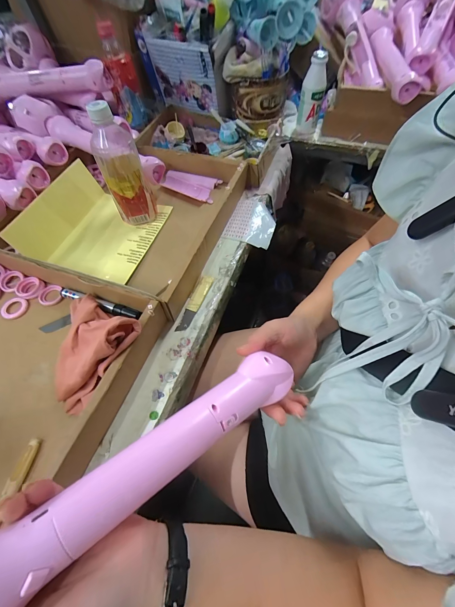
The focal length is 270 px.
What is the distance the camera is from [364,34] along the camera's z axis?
0.627m

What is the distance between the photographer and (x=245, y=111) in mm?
625

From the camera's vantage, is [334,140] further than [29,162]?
Yes

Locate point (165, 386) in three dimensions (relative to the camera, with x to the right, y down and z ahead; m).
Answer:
(-0.081, 0.109, 0.352)

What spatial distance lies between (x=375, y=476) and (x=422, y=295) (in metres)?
0.138

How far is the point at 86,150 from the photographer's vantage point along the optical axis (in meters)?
0.552

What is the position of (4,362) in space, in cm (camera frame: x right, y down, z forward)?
(-30.9, 8.2, 37.0)

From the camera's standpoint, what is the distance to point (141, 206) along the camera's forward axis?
0.466 meters

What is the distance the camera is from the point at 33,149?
50.9cm

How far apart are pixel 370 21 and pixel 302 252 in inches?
24.10

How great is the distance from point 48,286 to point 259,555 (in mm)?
445

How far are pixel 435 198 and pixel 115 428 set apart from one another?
0.399 metres

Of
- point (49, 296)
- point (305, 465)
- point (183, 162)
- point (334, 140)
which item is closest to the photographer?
point (305, 465)

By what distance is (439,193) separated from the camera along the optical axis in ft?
0.682

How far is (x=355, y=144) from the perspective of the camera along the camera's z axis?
630 mm

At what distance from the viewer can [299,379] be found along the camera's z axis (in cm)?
32.5

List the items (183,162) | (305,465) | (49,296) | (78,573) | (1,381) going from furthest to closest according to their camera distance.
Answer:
1. (183,162)
2. (49,296)
3. (1,381)
4. (305,465)
5. (78,573)

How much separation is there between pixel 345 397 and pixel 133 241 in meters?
0.413

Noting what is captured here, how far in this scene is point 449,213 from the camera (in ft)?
0.603

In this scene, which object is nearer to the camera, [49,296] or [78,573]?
[78,573]

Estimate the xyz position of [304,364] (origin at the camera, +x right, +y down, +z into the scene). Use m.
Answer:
(0.093, 0.074, 0.323)

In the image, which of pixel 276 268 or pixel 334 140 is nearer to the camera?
pixel 334 140

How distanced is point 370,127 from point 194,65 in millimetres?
405
